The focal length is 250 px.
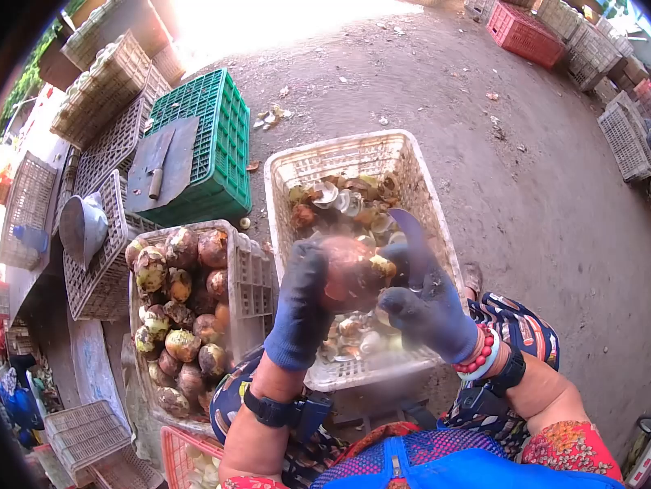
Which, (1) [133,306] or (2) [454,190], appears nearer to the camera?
(1) [133,306]

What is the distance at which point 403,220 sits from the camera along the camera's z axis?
0.22m

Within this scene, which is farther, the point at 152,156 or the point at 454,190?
the point at 454,190

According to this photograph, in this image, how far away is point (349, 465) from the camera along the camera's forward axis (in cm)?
22.2

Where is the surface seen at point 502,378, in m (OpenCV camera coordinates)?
(0.203, 0.154, 0.205)

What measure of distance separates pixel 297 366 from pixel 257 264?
1.483 ft

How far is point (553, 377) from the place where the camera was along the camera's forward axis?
176mm

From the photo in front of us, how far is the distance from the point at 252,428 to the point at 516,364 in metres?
0.32

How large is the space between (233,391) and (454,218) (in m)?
0.81

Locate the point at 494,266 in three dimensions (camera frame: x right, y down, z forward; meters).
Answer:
(0.578, 0.067, 0.717)

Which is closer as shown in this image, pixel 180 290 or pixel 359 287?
pixel 359 287

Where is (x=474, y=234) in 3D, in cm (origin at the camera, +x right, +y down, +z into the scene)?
(50.5, -4.1, 75.0)

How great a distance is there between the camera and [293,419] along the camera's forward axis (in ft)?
0.83

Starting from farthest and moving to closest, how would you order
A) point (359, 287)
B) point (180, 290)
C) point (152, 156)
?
point (152, 156), point (180, 290), point (359, 287)

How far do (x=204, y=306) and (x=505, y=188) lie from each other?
1.09 m

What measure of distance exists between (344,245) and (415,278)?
8.0cm

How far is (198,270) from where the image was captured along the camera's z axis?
20.83 inches

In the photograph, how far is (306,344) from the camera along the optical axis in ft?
0.87

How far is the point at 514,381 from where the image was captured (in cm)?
20.0

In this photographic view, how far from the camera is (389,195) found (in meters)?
0.73

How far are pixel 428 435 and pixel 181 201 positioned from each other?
772 millimetres

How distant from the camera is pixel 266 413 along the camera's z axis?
0.23m

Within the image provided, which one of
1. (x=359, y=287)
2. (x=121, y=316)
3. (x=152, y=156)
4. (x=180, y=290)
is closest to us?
(x=359, y=287)
